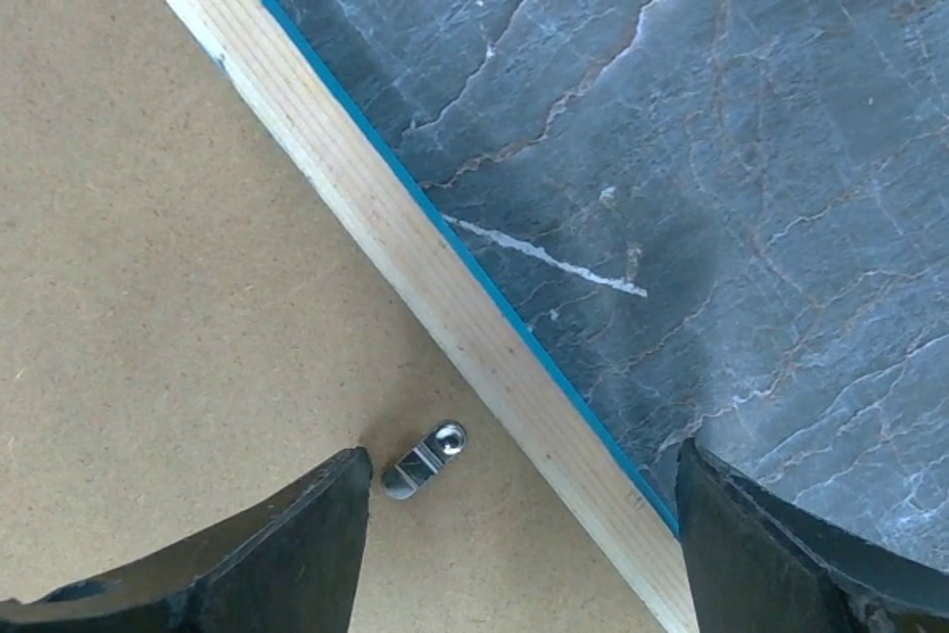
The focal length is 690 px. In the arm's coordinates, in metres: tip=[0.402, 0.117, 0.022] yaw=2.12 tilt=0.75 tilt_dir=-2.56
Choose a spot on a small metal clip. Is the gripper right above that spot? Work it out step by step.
Small metal clip: pixel (441, 446)
Going straight down, the gripper lands at: (522, 456)
Error right in the picture ~ -0.019 m
Error up in the picture ~ 0.002 m
Picture right, in the arm's axes = (cos(yaw), sin(yaw)) = (cos(2.12), sin(2.12)) = (-0.522, 0.853)
Picture up, in the arm's axes = (-sin(yaw), cos(yaw)) = (-0.853, -0.522)
Move = error right * picture right + error up * picture up = -0.019 * (-0.522, 0.853) + 0.002 * (-0.853, -0.522) = (0.008, -0.017) m
New position = tip + move = (0.402, 0.117) + (0.008, -0.017) = (0.410, 0.100) m
Distance to move = sqrt(0.008**2 + (-0.017)**2) = 0.019 m
Lined up (within 0.02 m)? 0.019 < 0.02, so yes
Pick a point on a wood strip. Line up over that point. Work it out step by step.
Wood strip: pixel (296, 104)
Going straight down, the gripper lands at: (522, 456)
Error right in the picture ~ -0.047 m
Error up in the picture ~ 0.075 m
Picture right, in the arm's axes = (cos(yaw), sin(yaw)) = (cos(2.12), sin(2.12)) = (-0.522, 0.853)
Picture up, in the arm's axes = (-sin(yaw), cos(yaw)) = (-0.853, -0.522)
Move = error right * picture right + error up * picture up = -0.047 * (-0.522, 0.853) + 0.075 * (-0.853, -0.522) = (-0.039, -0.079) m
New position = tip + move = (0.402, 0.117) + (-0.039, -0.079) = (0.363, 0.038) m
Distance to move = sqrt((-0.039)**2 + (-0.079)**2) = 0.088 m
Already lined up (within 0.02 m)? 0.088 >= 0.02, so no
